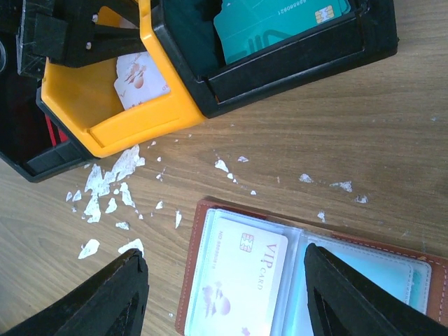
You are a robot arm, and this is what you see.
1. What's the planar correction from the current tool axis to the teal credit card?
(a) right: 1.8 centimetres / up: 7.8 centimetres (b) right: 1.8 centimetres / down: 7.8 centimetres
a
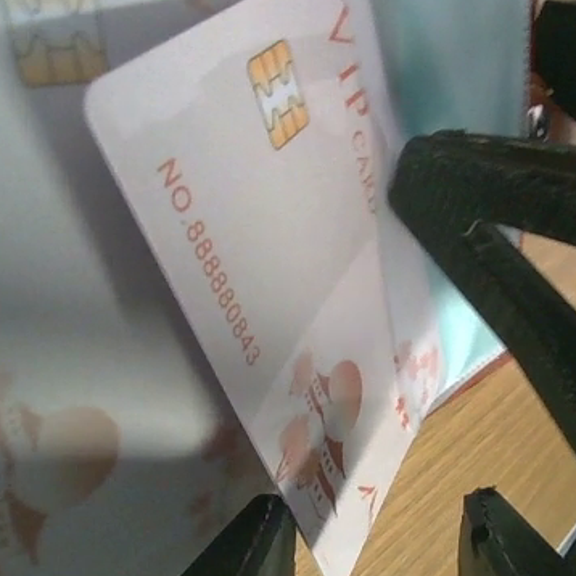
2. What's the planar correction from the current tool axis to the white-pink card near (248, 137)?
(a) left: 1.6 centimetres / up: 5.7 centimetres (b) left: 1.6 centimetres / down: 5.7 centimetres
a
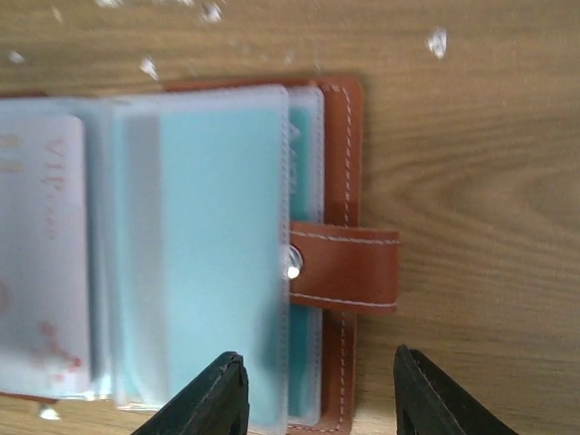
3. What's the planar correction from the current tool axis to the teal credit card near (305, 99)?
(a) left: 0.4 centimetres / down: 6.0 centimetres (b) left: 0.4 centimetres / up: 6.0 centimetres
b
